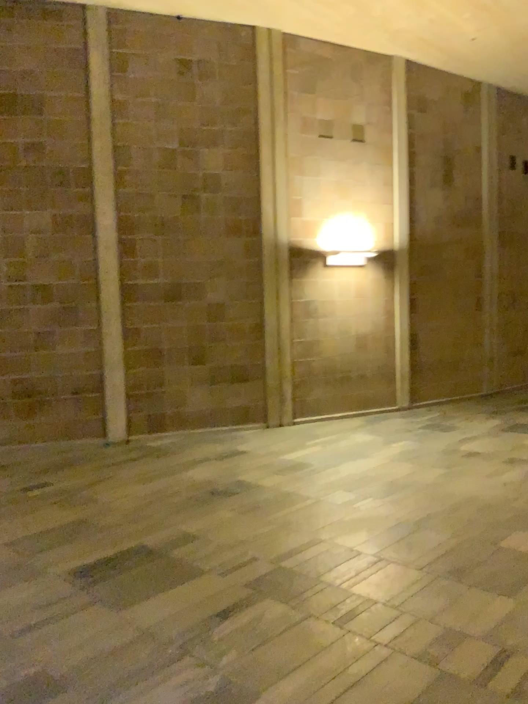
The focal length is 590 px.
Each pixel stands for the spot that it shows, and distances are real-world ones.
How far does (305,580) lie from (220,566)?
51cm

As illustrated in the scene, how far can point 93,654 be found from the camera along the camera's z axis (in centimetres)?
250

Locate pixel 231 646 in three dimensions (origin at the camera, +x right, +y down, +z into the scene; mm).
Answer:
(-137, 1301, 2529)

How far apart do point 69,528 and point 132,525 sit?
42 cm

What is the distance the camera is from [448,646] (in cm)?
248

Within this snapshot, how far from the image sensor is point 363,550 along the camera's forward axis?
11.4 ft

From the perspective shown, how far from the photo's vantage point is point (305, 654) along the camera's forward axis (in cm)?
245

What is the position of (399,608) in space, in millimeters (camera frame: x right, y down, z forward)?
(648, 1257, 2801)

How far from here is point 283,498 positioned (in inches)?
175

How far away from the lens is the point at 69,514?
13.8 feet

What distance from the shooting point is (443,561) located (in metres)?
3.29

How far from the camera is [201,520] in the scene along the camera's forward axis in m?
4.05

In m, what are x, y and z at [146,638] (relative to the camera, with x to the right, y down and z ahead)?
(-0.52, 1.30, 2.61)

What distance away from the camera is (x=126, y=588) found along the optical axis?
3076 millimetres
